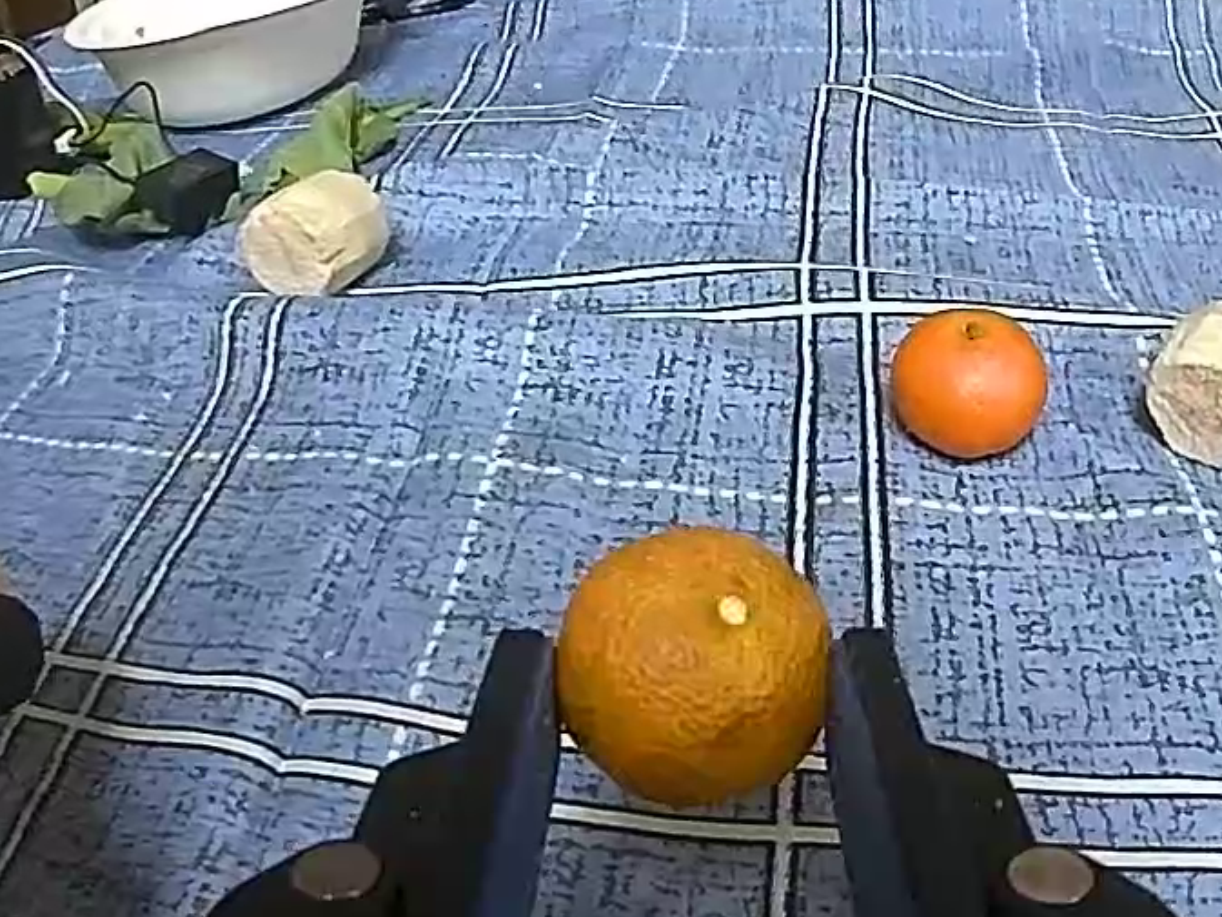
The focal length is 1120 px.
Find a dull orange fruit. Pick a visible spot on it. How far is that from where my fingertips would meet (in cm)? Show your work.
Where the fingertips would meet: at (691, 694), depth ≈ 12.9 cm
Dull orange fruit: at (692, 649), depth ≈ 11.1 cm
Ahead = object depth − fingertip depth = 11.1 − 12.9 = -1.8 cm
Right of the fingertips ≈ 0.0 cm
Down from the fingertips ≈ -1.0 cm
Straight-line distance = √(ahead² + right² + down²) = √((-1.8)² + 0.0² + (-1.0)²) = 2.1 cm
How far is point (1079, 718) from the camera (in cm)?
18.4
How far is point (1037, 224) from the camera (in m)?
0.331
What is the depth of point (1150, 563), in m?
0.213
